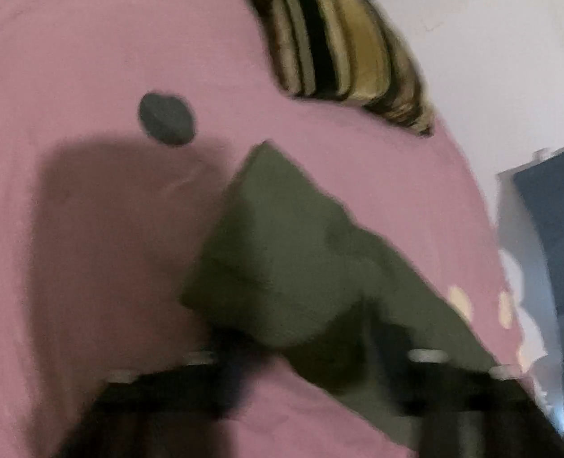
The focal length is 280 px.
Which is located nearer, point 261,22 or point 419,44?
point 261,22

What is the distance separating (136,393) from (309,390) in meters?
0.09

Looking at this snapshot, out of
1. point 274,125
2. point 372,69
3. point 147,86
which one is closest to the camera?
point 147,86

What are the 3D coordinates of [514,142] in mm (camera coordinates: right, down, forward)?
(739, -292, 619)

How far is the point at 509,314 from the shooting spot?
47.0 cm

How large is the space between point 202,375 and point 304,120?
204 millimetres

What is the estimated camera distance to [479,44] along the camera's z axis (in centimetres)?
59.5

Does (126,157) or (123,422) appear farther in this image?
(126,157)

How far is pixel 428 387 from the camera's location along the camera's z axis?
58 mm

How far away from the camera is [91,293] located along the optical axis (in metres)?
0.08

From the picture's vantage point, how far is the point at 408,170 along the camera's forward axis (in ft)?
1.09

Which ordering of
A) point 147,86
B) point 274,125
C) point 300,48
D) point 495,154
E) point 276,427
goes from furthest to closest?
1. point 495,154
2. point 300,48
3. point 274,125
4. point 147,86
5. point 276,427

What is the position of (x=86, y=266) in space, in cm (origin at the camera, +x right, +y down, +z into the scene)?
(-7.3, 1.3, 8.2)

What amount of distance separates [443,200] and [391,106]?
18.3 cm

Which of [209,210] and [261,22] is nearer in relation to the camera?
[209,210]

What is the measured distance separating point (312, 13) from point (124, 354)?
32.1 cm

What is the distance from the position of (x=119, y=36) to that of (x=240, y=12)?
0.17 metres

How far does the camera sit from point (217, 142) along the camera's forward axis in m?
0.15

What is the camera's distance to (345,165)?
229 mm

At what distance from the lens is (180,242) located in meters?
0.11

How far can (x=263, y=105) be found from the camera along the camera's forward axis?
0.623ft

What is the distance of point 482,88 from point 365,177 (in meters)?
0.82

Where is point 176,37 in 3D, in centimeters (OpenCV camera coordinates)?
(-8.4, -14.3, 15.9)
